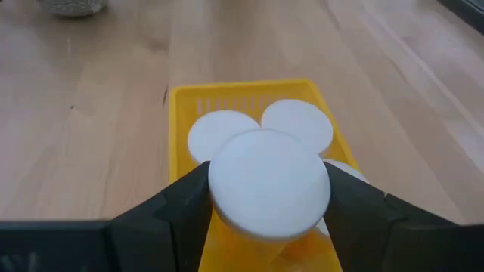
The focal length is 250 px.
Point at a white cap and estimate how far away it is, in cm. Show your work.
Pixel: (269, 178)
Opposite edges: (220, 149), (317, 222)
Size in the image = √((317 - 220)² + (222 - 149)²) = 121 px
Physical size ≈ 4.1 cm
Distance = focal length × physical size / size in the image = 250 × 4.1 / 121 = 8.5 cm
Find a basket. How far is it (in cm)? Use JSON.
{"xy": [246, 97], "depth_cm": 19.2}
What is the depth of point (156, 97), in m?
0.247
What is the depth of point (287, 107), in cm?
16.0
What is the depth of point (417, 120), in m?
0.255
